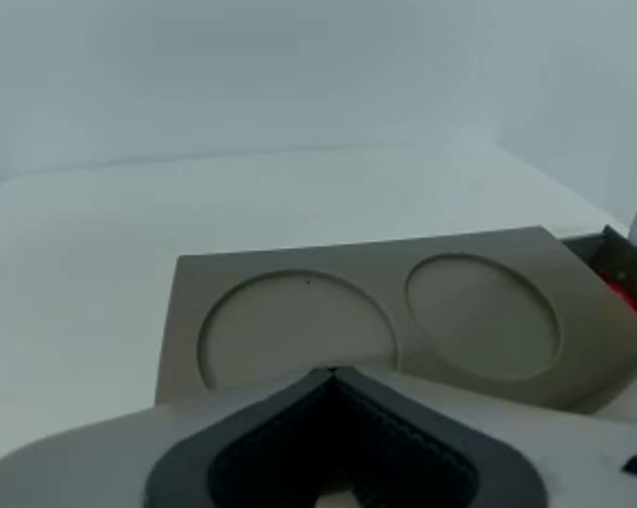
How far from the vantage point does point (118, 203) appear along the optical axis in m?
0.32

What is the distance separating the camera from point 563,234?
33.1cm

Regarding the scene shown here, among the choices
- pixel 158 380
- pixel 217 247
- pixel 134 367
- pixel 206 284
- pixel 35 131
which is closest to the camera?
pixel 158 380

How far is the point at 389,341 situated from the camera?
143mm

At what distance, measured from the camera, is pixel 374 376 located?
10.7cm

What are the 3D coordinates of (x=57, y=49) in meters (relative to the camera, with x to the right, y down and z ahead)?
(-0.308, -0.228, 0.281)

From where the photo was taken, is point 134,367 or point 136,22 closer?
point 134,367

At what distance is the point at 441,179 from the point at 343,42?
22.5 cm

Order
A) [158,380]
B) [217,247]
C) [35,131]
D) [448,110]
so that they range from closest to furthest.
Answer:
1. [158,380]
2. [217,247]
3. [35,131]
4. [448,110]

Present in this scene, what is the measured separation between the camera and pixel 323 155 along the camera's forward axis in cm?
44.5

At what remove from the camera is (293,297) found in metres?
0.15

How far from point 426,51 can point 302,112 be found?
0.673 feet

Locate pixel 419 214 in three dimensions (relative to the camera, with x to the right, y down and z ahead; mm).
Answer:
(109, -41, 342)

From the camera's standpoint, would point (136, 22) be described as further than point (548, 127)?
No

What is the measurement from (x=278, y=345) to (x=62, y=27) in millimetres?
421

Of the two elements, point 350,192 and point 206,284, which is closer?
point 206,284

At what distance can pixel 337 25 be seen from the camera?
35.7cm

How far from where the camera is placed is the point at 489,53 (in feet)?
1.41

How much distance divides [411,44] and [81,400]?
51.7cm

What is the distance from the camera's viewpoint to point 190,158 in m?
0.42

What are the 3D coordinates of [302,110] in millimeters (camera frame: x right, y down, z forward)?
(-23, -195, 419)

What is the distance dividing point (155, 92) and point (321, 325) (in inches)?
14.41

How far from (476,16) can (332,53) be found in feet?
0.79
